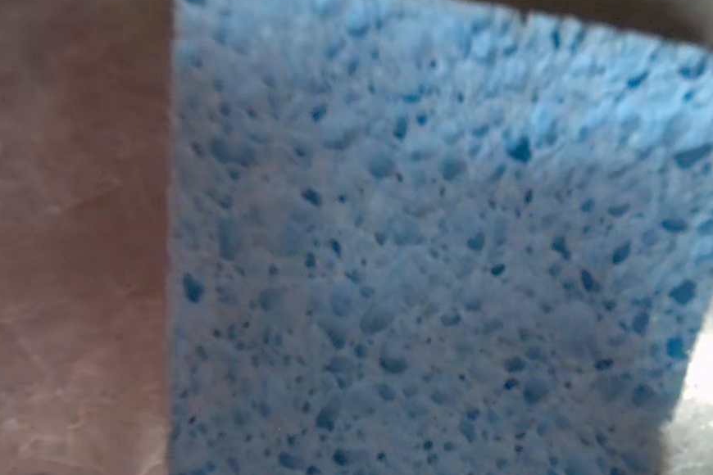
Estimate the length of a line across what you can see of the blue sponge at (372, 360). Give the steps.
Actual size ≈ 7.2 cm
Endpoints: (172, 321), (665, 419)
Apparent size = √((665 − 172)² + (419 − 321)²) = 503 px
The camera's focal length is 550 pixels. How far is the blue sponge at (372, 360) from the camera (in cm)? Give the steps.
Distance from the camera = focal length × actual size / apparent size = 550 × 7.2 / 503 = 7.9 cm
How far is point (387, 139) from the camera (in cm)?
7.1
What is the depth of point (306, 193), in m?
0.07
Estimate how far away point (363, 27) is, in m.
0.07
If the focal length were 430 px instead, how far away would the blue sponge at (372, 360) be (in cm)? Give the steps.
Distance from the camera = focal length × actual size / apparent size = 430 × 7.2 / 503 = 6.2 cm
